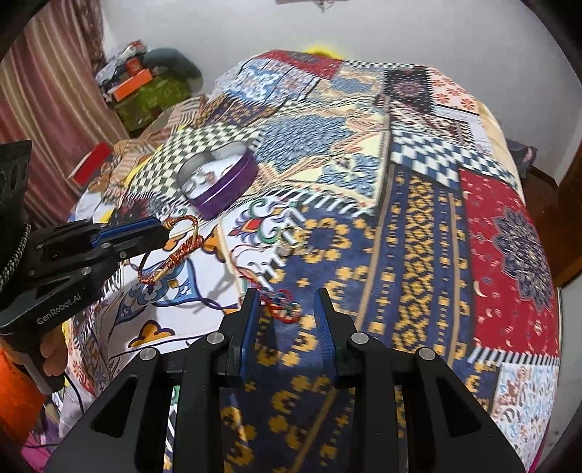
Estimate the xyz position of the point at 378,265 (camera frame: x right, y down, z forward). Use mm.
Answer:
(63, 16, 139)

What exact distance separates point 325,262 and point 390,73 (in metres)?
0.703

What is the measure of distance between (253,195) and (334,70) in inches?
23.59

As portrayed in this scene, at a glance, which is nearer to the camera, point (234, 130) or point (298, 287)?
point (298, 287)

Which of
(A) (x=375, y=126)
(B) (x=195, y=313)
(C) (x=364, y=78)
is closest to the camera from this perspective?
(B) (x=195, y=313)

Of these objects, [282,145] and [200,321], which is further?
[282,145]

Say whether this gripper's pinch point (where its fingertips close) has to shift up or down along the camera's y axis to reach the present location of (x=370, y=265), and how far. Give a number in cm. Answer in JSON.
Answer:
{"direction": "up", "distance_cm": 2.0}

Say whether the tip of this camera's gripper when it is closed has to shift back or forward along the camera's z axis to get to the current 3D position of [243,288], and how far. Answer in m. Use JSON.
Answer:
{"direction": "forward", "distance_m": 0.020}

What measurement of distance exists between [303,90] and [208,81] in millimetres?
1356

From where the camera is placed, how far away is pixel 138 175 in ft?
1.145

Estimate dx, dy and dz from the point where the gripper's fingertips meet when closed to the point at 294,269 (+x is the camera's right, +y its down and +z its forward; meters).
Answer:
(0.006, -0.017, 0.021)

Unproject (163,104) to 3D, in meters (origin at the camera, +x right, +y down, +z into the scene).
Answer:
(-0.854, -0.966, 1.213)

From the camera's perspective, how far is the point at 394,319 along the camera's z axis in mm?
115

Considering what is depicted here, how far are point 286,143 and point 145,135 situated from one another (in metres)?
1.058

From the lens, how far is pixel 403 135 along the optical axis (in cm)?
22.2

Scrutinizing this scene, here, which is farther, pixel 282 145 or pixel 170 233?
pixel 282 145

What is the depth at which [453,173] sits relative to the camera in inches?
7.57

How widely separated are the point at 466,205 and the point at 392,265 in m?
0.126

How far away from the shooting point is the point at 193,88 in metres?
1.402

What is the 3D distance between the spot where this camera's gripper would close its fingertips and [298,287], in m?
0.016

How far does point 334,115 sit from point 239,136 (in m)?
0.148

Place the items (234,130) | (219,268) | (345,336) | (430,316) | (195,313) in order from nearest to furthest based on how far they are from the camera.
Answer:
(345,336) < (430,316) < (195,313) < (219,268) < (234,130)

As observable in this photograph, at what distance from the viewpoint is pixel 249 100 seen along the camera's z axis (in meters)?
0.454

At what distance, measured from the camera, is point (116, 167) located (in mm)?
714

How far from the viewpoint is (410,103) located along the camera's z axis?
42.0 cm

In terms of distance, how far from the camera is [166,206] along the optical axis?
0.281 meters

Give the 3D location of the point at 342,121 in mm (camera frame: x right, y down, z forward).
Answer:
(82, -163, 271)
